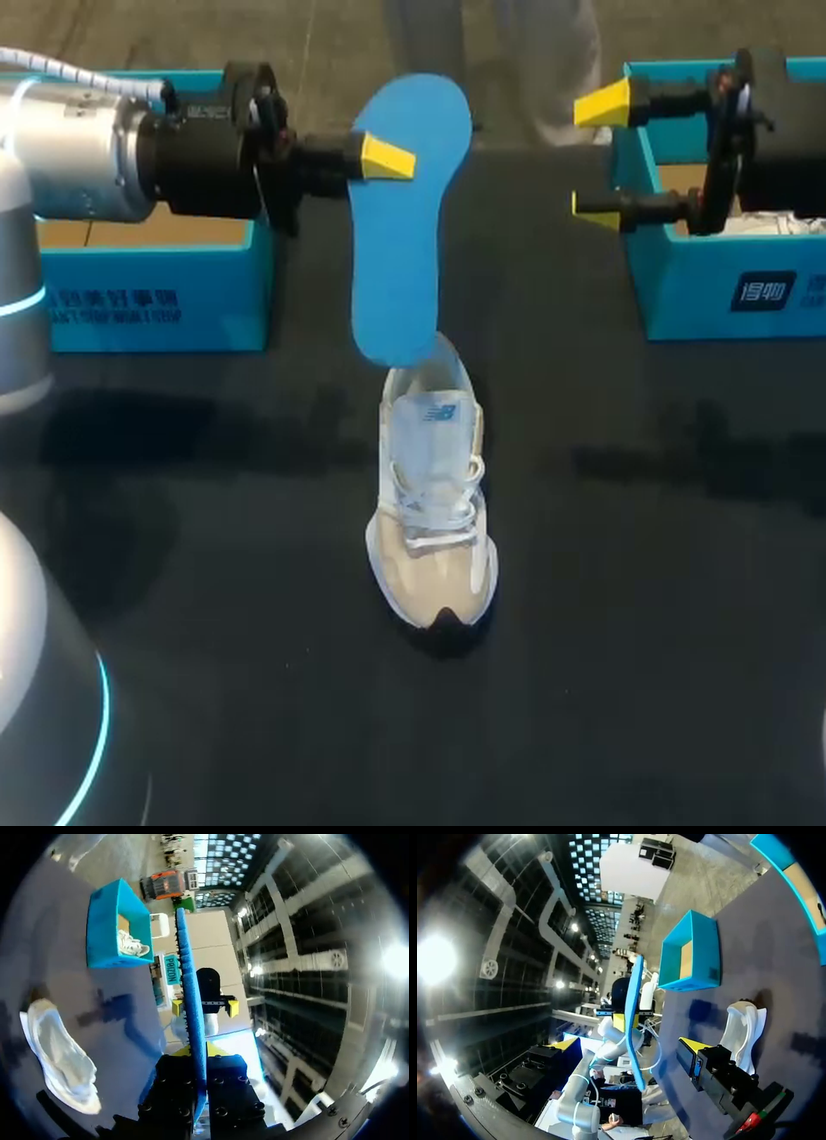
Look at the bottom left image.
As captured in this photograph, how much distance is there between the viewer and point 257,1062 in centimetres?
183.4

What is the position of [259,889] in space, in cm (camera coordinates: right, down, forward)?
(274.6, -495.7, 485.8)

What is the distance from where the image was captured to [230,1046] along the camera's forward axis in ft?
6.50

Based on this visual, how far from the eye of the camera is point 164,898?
9.765ft

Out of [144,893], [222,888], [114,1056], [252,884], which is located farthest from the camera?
[222,888]

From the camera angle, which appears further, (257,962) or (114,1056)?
(257,962)

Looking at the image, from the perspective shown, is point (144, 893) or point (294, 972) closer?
point (144, 893)

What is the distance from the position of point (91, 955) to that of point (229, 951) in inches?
93.21

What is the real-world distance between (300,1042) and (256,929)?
574.6 centimetres

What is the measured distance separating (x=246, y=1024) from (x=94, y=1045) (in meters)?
2.25

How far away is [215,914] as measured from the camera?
95.47 inches

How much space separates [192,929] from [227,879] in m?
5.91

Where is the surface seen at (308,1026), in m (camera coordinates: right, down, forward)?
(3.987, 1.402, 3.888)

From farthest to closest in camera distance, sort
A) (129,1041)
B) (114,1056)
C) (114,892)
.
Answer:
(129,1041), (114,1056), (114,892)

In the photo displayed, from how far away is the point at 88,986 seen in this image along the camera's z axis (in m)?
0.32

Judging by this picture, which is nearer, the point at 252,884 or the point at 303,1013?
the point at 303,1013

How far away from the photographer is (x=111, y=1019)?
42.5 cm

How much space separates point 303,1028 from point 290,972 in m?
2.37

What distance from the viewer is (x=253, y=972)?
23.353ft

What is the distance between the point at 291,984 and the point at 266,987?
1610 mm

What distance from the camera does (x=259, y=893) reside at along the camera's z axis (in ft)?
16.34

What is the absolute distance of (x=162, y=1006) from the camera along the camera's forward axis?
6.098ft

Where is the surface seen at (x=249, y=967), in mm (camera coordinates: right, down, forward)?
(2632, -1258, 7323)
